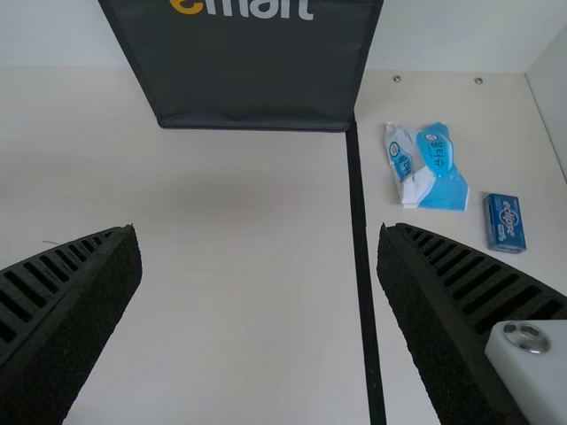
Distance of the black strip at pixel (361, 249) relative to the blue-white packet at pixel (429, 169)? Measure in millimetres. 133 millimetres
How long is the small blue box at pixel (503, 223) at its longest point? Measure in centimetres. 8.0 centimetres
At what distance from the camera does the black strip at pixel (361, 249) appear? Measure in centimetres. 45.6 centimetres
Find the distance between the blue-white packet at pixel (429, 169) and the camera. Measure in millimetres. 440 millimetres
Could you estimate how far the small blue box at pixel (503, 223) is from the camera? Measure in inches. 17.9 inches
